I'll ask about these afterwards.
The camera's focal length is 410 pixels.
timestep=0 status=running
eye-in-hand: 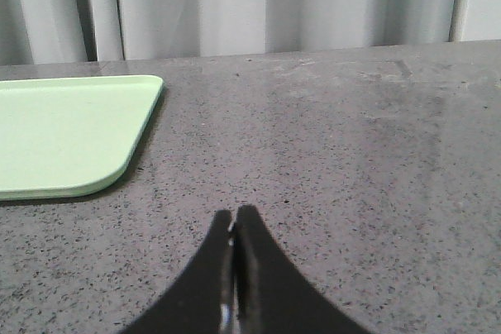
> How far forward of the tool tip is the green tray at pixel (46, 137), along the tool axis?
26.3 cm
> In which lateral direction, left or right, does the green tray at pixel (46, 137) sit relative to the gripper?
left
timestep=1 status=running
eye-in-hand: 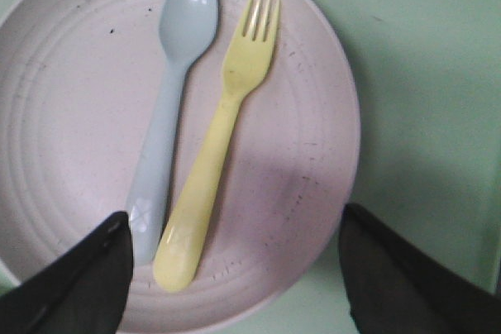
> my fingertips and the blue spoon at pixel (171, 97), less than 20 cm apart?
yes
